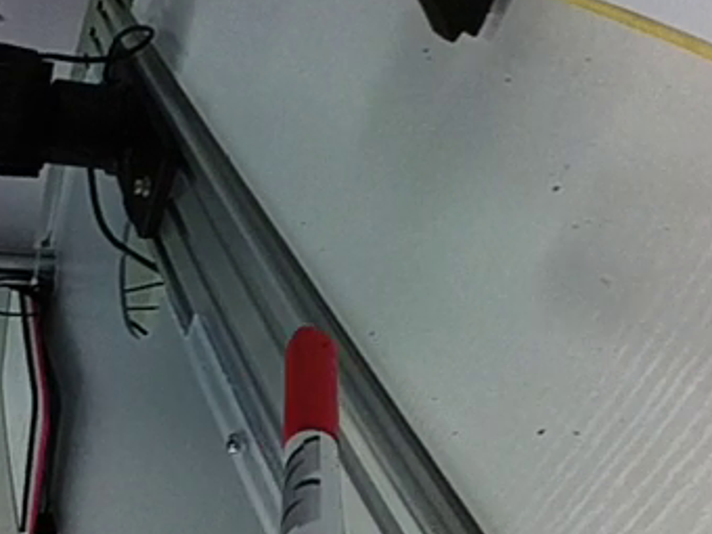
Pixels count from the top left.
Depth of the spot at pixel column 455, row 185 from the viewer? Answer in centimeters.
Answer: 24.8 centimeters
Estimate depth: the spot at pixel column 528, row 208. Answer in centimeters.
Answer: 21.8 centimeters
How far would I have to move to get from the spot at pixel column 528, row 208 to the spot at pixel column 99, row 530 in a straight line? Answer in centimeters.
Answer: 50.0 centimeters
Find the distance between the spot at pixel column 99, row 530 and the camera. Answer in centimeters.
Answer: 56.1 centimeters
